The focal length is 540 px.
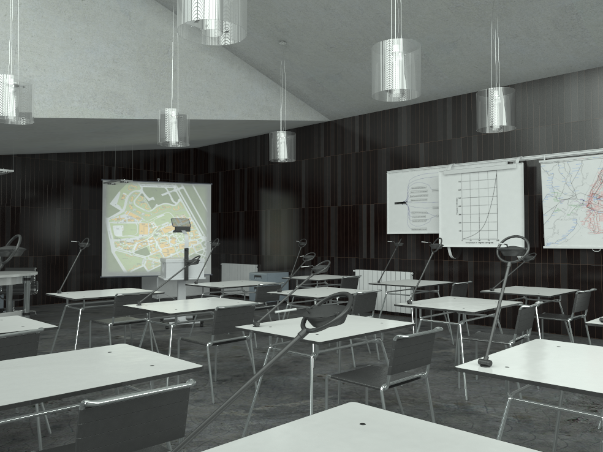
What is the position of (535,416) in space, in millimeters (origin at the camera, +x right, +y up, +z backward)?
(1562, -1275, -3629)

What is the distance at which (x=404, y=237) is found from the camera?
27.3 ft

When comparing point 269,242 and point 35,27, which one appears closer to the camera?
point 35,27

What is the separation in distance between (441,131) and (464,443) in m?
7.02

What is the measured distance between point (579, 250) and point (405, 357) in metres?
4.70

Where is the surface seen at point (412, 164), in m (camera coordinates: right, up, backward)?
(1.69, 0.94, -8.28)

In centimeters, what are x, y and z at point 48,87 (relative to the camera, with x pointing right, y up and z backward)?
(-280, 153, -603)

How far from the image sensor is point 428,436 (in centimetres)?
145

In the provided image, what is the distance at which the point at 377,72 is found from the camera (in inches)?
156

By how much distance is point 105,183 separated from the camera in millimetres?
8987

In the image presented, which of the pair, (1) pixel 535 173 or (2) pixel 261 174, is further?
(2) pixel 261 174

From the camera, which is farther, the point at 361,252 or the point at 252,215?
the point at 252,215

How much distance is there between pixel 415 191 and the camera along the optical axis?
816cm

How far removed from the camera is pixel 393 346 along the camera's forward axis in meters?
2.77

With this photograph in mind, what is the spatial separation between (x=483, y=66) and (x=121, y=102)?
4.60 meters

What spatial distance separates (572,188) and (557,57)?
159 cm

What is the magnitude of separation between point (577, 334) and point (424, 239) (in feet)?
7.85

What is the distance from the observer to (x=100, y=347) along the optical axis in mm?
2630

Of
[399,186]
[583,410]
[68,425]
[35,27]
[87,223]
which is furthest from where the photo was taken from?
[87,223]

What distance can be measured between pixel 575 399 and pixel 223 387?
266 centimetres

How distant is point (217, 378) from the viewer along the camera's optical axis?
4.61 metres

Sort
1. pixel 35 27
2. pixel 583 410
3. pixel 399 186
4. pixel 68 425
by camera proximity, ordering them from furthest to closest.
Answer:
pixel 399 186
pixel 35 27
pixel 583 410
pixel 68 425

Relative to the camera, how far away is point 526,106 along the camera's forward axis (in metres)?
7.11
